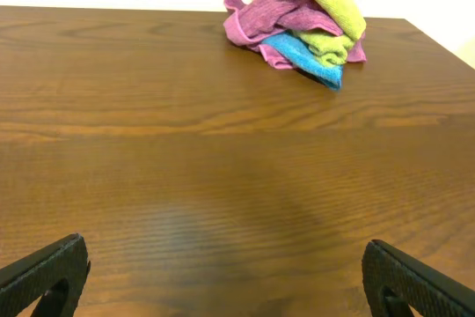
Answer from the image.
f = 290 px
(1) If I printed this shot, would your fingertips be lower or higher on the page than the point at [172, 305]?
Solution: The fingertips are higher in the shot.
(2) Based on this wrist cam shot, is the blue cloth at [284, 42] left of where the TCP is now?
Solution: No.
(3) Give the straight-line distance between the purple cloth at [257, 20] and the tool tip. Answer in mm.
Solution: The purple cloth at [257, 20] is 407 millimeters away.
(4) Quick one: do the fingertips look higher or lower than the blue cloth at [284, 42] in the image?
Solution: In the image, the fingertips appear lower than the blue cloth at [284, 42].
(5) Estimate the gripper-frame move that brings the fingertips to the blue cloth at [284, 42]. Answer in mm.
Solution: You'd move 89 millimeters right, 51 millimeters up and 383 millimeters forward.
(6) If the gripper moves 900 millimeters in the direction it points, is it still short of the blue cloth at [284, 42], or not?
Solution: No.
